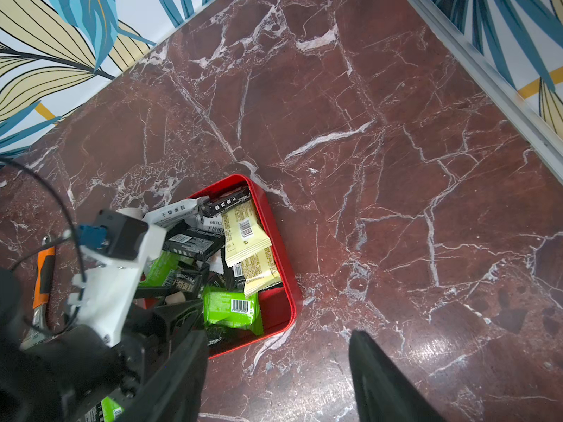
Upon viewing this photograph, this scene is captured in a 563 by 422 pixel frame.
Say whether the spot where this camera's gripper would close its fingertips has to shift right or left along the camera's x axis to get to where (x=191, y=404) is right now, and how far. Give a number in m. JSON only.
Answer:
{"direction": "left", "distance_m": 0.029}

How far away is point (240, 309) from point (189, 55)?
1.363ft

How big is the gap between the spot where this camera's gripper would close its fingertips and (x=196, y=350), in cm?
3.1

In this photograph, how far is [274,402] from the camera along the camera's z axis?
30.6cm

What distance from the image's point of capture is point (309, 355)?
0.305 meters

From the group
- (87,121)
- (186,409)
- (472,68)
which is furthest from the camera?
(87,121)

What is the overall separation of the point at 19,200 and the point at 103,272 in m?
0.501

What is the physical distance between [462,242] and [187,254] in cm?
33.4

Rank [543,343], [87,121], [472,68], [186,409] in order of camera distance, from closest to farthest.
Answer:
1. [186,409]
2. [543,343]
3. [472,68]
4. [87,121]

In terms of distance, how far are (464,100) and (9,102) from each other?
0.764 meters

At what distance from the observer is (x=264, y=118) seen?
0.367 meters

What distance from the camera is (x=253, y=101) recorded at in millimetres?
377

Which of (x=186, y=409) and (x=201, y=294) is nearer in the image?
(x=186, y=409)

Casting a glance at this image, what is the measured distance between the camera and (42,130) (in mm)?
501

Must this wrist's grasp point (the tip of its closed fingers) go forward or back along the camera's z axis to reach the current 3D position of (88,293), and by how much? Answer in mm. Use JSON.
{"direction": "forward", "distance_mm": 91}

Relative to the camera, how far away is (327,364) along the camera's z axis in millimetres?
298

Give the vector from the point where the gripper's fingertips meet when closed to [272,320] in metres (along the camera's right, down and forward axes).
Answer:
(-0.010, 0.086, 0.222)

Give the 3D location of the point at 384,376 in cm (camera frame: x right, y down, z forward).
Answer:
(3.0, 4.5, 7.0)

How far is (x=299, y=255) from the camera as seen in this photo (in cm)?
32.5

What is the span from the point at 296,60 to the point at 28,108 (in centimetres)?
53.7

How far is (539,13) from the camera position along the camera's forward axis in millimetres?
264

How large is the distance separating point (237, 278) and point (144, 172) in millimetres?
257

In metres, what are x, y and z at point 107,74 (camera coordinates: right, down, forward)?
(-0.357, -0.262, 0.475)

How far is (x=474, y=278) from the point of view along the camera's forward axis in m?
0.274

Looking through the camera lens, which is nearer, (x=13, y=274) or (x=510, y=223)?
(x=13, y=274)

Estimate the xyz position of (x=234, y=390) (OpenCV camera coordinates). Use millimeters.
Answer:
(-64, 225, 321)
